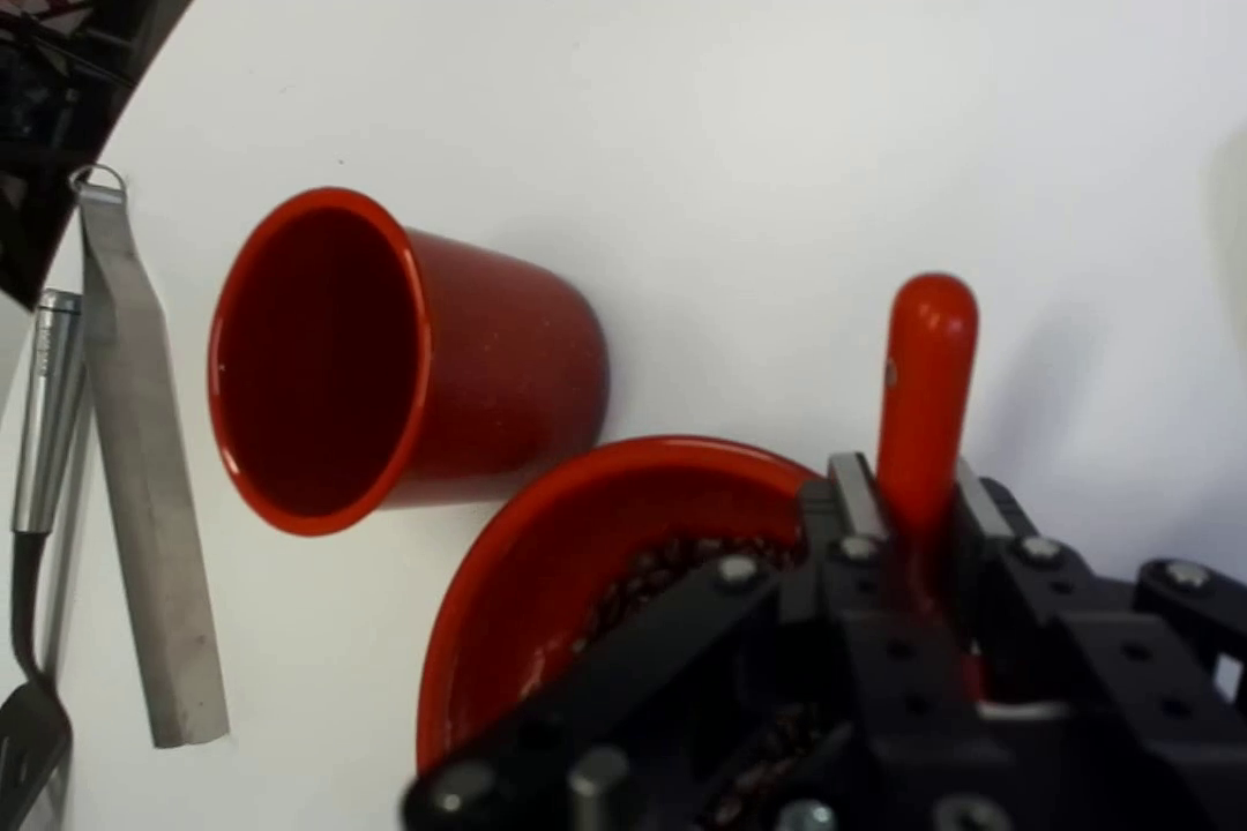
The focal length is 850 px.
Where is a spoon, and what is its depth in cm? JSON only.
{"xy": [928, 381], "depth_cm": 13.9}
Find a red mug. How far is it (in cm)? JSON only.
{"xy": [490, 364], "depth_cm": 22.8}
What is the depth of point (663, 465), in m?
0.20
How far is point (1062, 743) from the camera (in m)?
0.09
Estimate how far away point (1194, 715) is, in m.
0.09
